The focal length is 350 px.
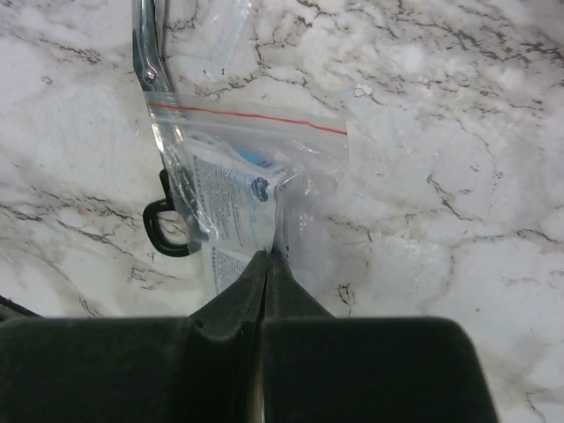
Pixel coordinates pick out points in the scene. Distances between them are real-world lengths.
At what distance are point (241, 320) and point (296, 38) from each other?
122 millimetres

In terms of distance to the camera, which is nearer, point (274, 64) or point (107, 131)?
point (274, 64)

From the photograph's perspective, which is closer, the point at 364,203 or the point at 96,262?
the point at 364,203

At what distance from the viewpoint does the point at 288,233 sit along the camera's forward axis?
0.18 metres

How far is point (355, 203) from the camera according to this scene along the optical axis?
0.550 ft

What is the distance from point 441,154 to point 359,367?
0.14m

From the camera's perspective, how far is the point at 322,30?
0.14 meters

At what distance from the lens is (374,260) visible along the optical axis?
0.18m

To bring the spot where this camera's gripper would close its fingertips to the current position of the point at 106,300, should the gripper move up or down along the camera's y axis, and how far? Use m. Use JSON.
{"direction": "down", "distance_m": 0.034}

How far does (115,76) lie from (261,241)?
0.11 metres

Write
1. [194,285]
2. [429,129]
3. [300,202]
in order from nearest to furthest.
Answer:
1. [429,129]
2. [300,202]
3. [194,285]

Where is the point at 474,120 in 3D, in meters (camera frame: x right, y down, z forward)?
(0.082, -0.040, 0.147)

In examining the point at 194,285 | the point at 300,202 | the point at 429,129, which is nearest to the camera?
the point at 429,129

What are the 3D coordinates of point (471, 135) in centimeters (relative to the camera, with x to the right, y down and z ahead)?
(8.2, -3.4, 14.9)

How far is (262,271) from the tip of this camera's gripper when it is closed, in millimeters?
32

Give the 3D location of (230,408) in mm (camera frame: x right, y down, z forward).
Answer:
(-10, 34, 61)

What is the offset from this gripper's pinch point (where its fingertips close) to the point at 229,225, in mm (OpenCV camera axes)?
(-19, -14, 13)

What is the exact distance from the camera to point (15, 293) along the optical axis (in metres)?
0.22

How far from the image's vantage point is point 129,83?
165 mm

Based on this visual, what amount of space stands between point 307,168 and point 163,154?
0.07 metres

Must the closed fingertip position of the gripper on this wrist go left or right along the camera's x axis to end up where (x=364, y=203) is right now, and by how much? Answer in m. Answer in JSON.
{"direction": "right", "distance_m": 0.045}

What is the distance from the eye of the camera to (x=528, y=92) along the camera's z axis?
140 millimetres

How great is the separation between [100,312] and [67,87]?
0.13 meters

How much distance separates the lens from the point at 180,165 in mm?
173

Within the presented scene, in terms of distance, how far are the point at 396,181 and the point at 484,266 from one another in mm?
62

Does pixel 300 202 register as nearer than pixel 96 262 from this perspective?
Yes

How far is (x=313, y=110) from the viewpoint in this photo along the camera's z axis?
156 mm
